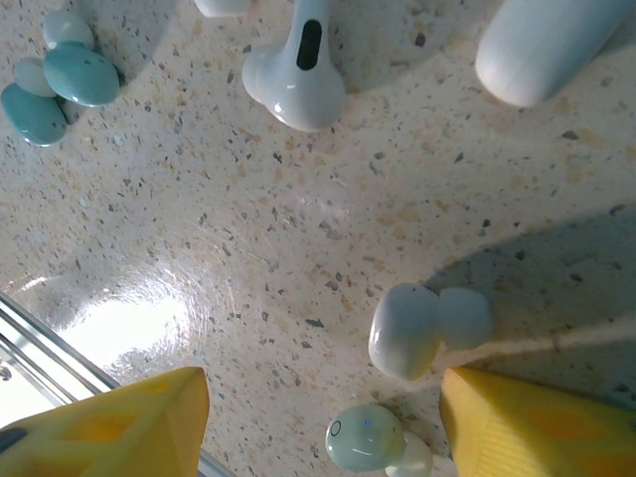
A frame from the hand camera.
sideways move needed to align with the white earbud located at (290, 77)?
=> 6 millimeters left
From the fingertips, how would one move along the gripper's axes to arrive at the pale teal earbud located at (368, 439)?
=> 11 millimeters right, 15 millimeters down and 3 millimeters back
Tell me how much farther the gripper must advance to line up with the white earbud located at (290, 77).
=> 5 millimeters
wrist view, how much up or down to line the jaws with the white earbud located at (290, 77)?
[A] 68 millimeters down
[B] 68 millimeters up
=> B
